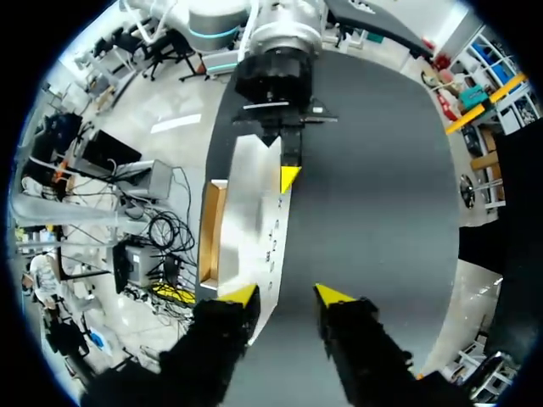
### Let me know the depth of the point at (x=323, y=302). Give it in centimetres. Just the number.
8.9

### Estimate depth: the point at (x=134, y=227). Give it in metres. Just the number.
0.865

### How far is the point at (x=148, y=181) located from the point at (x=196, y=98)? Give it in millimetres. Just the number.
955

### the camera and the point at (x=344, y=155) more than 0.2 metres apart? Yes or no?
yes

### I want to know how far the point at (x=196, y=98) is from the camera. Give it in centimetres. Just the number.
120.3

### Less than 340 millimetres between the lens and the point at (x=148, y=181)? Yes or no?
no

